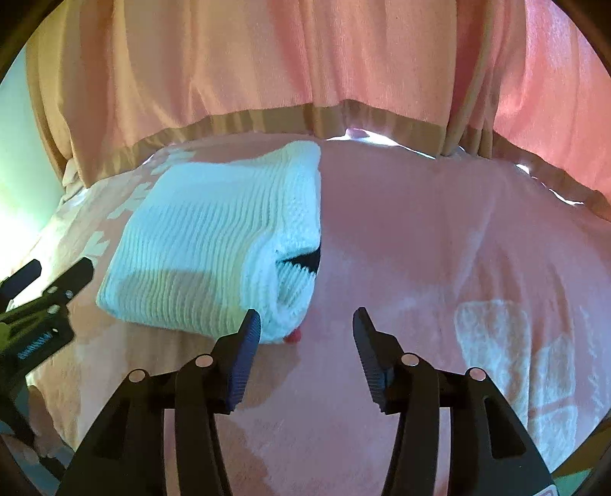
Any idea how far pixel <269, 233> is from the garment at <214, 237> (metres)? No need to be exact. 0.05 m or so.
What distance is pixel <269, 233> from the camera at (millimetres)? The depth is 157 mm.
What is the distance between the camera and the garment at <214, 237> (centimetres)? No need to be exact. That's 18 cm.
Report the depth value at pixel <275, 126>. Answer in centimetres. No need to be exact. That's 46 cm.
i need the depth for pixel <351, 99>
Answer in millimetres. 391 mm.
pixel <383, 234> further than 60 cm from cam Nope
